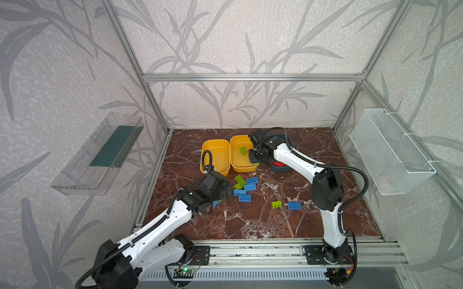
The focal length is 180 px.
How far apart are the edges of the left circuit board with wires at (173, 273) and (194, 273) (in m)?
0.082
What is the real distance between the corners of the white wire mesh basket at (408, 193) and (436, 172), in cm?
14.3
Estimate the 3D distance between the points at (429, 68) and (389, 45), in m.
0.242
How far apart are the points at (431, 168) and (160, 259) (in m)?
0.934
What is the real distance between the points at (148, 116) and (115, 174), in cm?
52.4
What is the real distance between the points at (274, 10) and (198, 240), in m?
1.059
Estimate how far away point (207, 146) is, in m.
1.071
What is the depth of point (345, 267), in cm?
72.5
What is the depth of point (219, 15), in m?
0.765
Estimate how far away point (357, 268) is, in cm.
70.9
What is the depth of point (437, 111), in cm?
62.4
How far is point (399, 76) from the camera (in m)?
0.774
